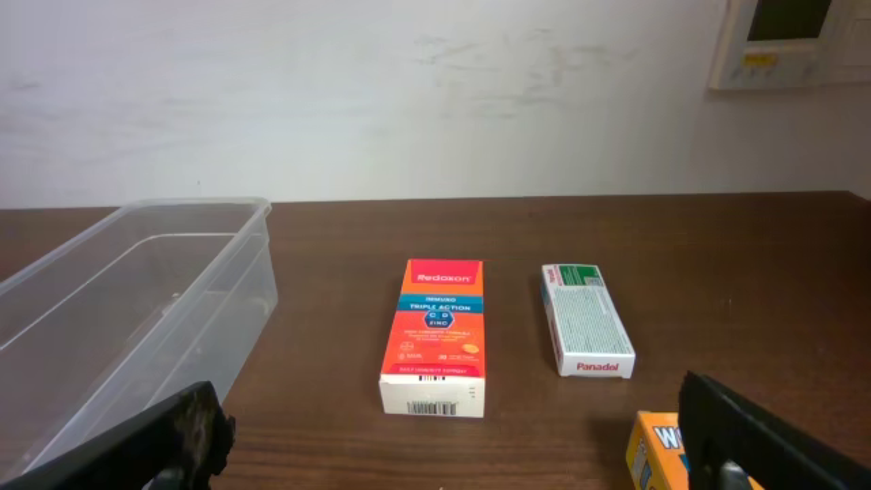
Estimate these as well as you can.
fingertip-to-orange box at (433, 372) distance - 19.8 cm.
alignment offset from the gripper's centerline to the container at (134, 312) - Left: 27.1 cm and down: 15.0 cm.
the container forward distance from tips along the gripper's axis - 26.1 cm.
